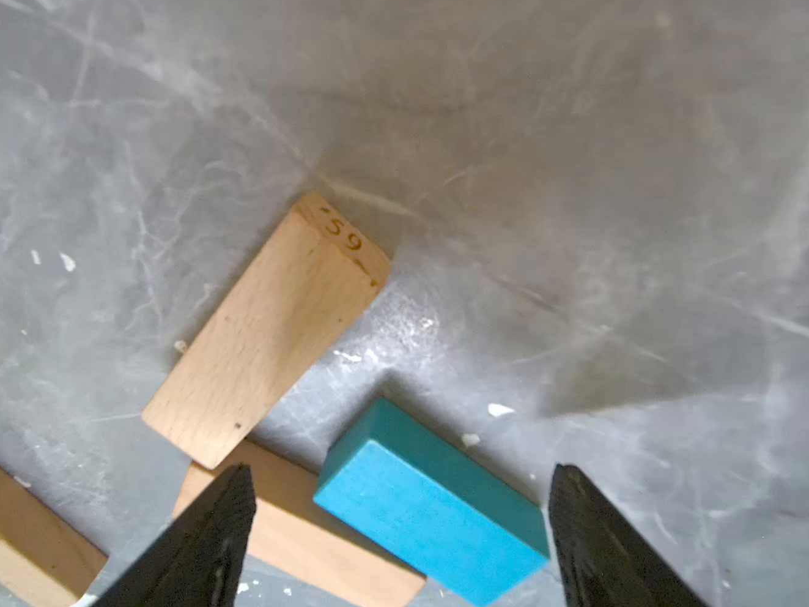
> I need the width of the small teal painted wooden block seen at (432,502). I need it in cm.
About 3.3 cm across.
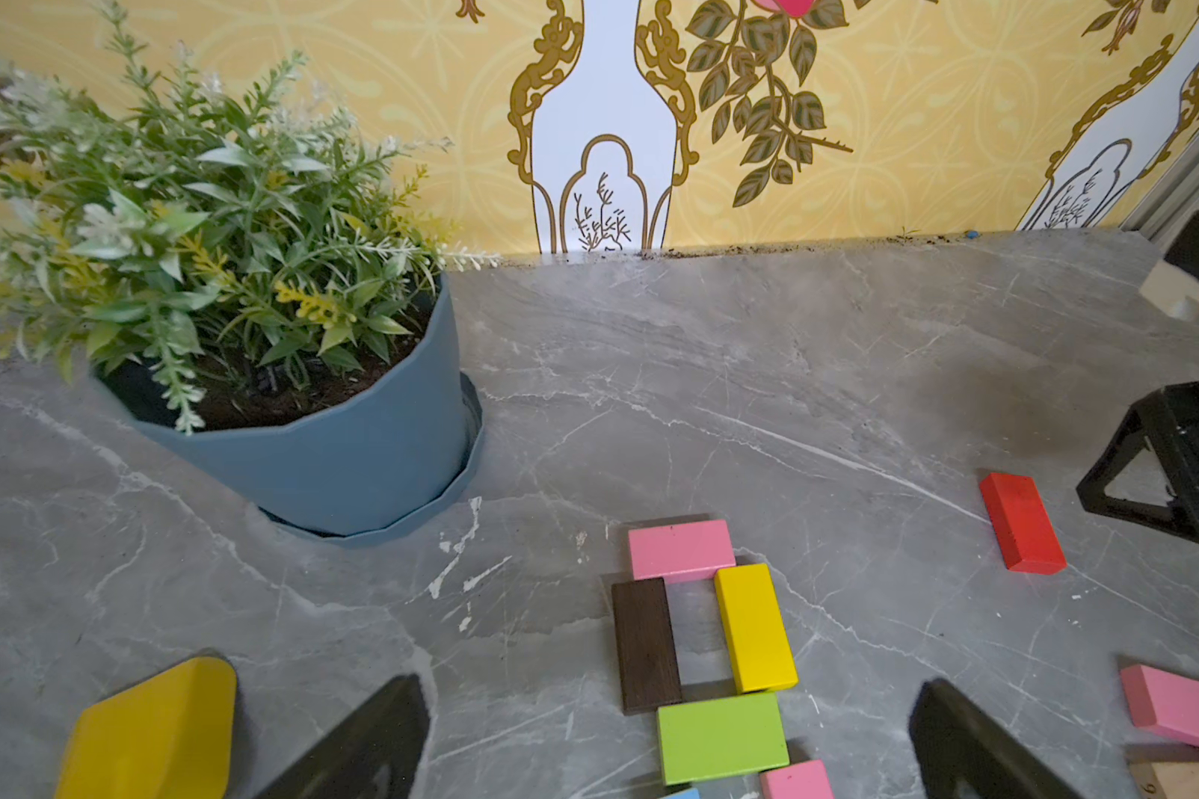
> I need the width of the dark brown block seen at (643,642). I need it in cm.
About 3.0 cm across.
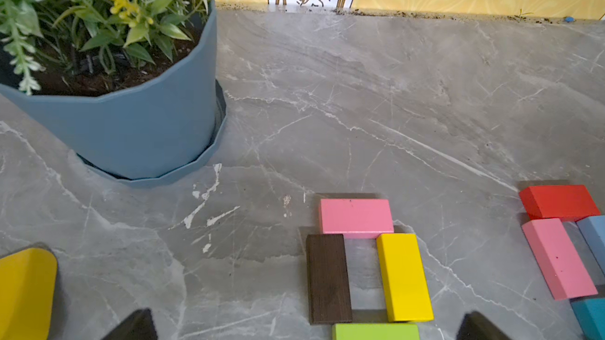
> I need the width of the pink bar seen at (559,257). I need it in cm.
About 3.5 cm across.
